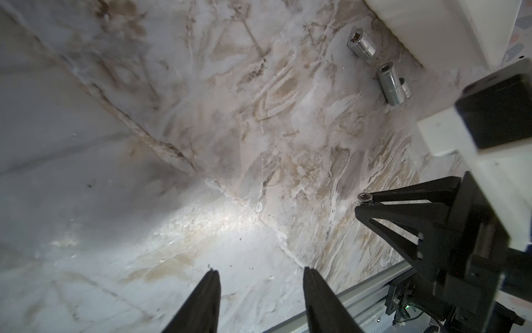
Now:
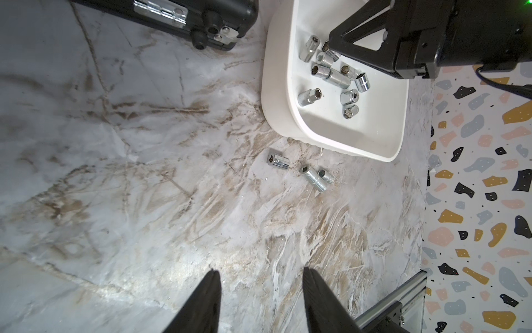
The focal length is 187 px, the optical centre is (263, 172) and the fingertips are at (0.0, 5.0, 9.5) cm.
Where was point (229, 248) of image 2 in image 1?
[296, 145]
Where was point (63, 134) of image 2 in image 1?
out of view
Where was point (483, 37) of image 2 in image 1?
out of view
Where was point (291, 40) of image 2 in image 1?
out of view
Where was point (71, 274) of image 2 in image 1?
[123, 113]
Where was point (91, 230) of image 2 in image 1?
[148, 56]
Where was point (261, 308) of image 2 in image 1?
[317, 226]
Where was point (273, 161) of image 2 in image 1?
[358, 41]
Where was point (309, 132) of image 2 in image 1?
out of view
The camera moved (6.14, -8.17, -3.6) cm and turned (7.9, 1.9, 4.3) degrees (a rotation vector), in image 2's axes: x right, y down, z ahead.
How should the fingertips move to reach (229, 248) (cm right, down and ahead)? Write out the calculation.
Match in image 1: (296, 145)
Lens distortion: small, but non-square pixels can throw off triangulation
Depth ≈ 21.0 cm
Right of the camera ≈ -3.7 cm
Down from the camera ≈ 7.9 cm
From the fingertips = (right, down, depth) − fingertips = (-3.7, 7.9, 21.0) − (0.0, 5.0, 9.5) = (-3.7, 2.9, 11.5) cm
Would the fingertips close on that exact spot? no
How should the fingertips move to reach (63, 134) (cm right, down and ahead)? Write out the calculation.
Match in image 1: out of view, so can't triangulate
Depth ≈ 13.3 cm
Right of the camera = (x − centre x) × depth ÷ focal length = (63 − 263) × 13.3 ÷ 187 = -14.2 cm
Down from the camera = (y − centre y) × depth ÷ focal length = (134 − 172) × 13.3 ÷ 187 = -2.7 cm
From the fingertips = (right, down, depth) − fingertips = (-14.2, -2.7, 13.3) − (0.0, 5.0, 9.5) = (-14.2, -7.7, 3.8) cm
Would the fingertips close on that exact spot? no
